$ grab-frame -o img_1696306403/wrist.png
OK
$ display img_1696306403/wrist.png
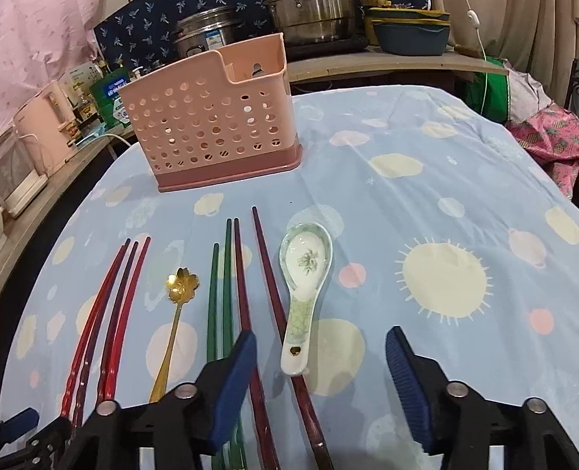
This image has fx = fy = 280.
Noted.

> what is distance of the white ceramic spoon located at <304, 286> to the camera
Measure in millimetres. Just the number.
188
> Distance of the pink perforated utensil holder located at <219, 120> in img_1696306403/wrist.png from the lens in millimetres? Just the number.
270
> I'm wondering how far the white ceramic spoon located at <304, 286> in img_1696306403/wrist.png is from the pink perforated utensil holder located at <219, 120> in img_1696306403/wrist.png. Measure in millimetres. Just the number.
191
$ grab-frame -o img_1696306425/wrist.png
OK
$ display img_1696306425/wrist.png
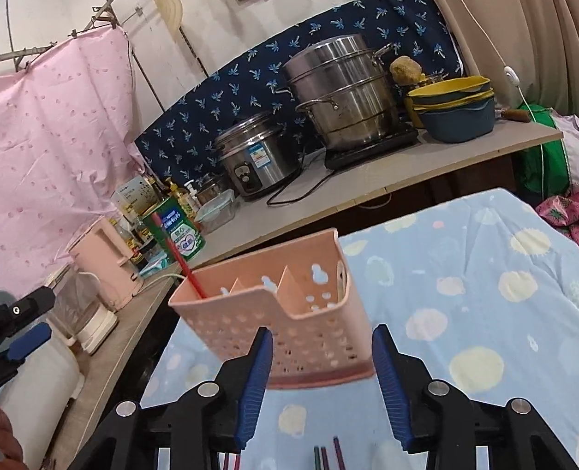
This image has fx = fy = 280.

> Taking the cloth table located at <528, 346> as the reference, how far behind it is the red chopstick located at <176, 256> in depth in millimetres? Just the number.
143
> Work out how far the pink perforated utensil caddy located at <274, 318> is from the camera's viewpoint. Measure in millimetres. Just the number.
238
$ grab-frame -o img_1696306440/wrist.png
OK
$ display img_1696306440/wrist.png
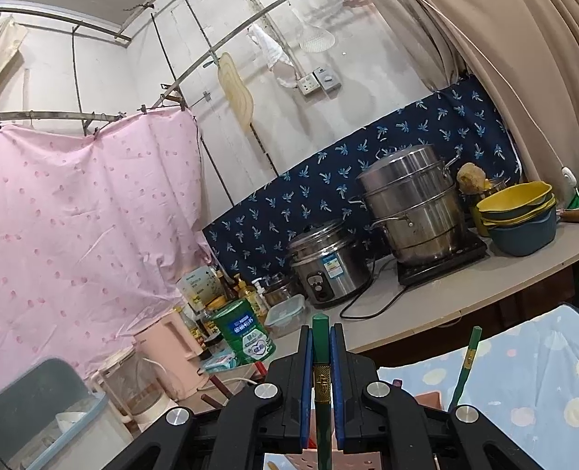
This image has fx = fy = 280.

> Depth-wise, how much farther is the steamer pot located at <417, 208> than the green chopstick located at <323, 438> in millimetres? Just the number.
617
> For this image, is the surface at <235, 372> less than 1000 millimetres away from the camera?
yes
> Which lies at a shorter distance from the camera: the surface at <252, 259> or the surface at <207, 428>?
surface at <207, 428>
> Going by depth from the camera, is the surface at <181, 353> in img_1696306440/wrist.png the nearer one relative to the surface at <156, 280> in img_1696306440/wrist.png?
yes
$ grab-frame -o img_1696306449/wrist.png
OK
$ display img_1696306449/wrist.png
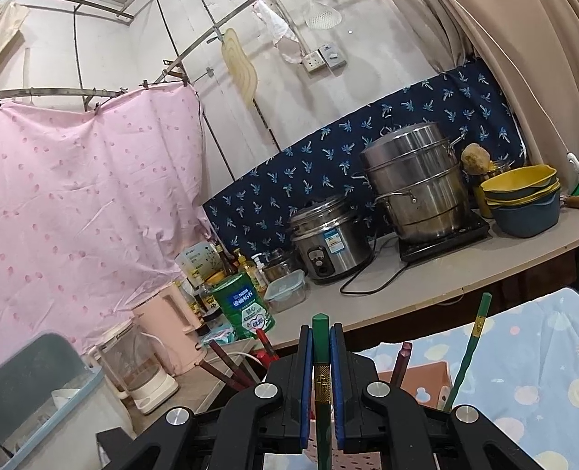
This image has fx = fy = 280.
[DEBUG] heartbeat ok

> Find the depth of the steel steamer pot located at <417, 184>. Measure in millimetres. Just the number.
700
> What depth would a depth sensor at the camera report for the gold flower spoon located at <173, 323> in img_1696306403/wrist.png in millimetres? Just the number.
193
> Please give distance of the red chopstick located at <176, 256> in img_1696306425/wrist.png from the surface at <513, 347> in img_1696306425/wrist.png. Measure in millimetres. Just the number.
378
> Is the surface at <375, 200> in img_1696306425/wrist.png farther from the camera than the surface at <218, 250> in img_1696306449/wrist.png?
no
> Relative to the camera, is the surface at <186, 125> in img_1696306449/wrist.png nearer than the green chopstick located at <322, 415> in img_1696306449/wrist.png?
no
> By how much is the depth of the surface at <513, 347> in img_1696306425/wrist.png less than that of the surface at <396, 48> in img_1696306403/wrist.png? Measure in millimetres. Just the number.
438
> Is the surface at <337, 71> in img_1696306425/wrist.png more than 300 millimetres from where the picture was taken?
yes
